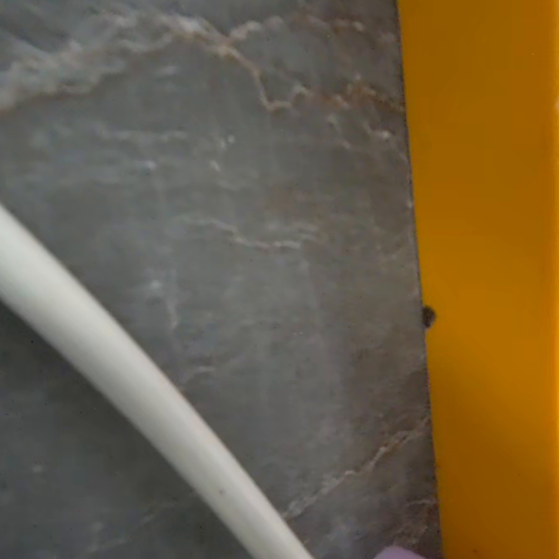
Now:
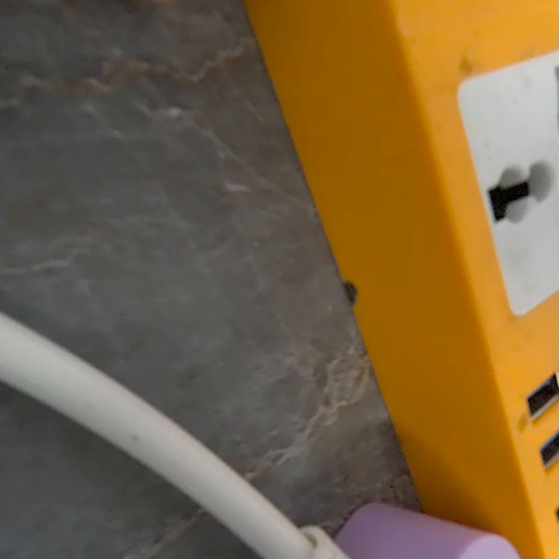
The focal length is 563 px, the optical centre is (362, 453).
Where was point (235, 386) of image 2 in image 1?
[386, 371]
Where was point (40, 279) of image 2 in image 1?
[277, 254]
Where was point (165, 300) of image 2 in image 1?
[354, 289]
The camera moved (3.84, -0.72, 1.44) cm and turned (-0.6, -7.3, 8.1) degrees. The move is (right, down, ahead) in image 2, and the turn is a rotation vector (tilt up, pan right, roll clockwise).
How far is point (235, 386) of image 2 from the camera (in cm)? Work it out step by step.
In image 1: (386, 371)
Lens distortion: small
Corrected for the turn = (386, 371) rotated by (0.6, 7.3, -8.1) degrees = (446, 356)
Disparity in x = 446 - 235 = 211 px
Pixels from centre = 446 - 362 = 84 px
Depth = (focal length · move right - pixels from centre · move ahead) / disparity = (563 · 3.84 - 84 · 1.44) / 211 = (2161.92 - 120.96) / 211 = 2040.96 / 211 = 9.7 cm
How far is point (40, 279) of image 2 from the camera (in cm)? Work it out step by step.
In image 1: (277, 254)
Lens distortion: small, but non-square pixels can throw off triangulation
Depth by eye ≈ 7.8 cm
